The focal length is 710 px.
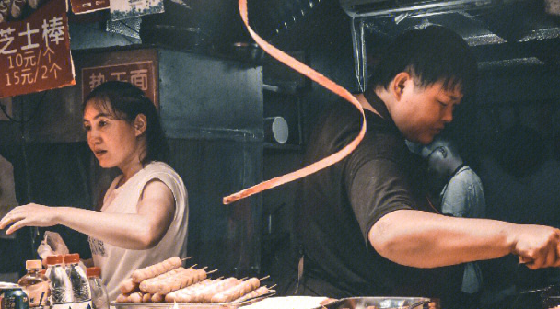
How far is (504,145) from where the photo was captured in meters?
3.82

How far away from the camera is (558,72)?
3.66 metres

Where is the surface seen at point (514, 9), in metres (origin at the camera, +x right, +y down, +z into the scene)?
(1.23, -0.76, 3.75)

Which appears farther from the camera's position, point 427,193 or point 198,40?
point 198,40

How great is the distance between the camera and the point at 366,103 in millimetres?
4100

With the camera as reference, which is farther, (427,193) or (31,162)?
(31,162)

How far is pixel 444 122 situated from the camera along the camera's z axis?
395cm

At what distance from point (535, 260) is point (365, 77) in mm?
1387

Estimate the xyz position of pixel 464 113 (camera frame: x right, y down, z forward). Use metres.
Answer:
(1.01, -0.22, 3.90)

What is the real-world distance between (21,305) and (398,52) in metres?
2.42

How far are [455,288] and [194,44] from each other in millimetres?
2304

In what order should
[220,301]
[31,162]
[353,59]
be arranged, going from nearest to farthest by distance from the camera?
[220,301]
[353,59]
[31,162]

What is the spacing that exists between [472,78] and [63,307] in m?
2.47

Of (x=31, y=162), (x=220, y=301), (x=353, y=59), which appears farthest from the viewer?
(x=31, y=162)

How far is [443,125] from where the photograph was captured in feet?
12.9

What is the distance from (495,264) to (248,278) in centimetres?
160

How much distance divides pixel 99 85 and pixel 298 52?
4.79ft

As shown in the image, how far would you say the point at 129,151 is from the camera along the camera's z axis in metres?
4.75

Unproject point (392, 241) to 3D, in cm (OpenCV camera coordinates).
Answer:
(62, 48, 386)

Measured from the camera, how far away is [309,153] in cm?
427

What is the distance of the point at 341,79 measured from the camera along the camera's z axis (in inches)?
164

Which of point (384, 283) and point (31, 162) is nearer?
point (384, 283)

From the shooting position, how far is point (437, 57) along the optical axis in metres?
3.95
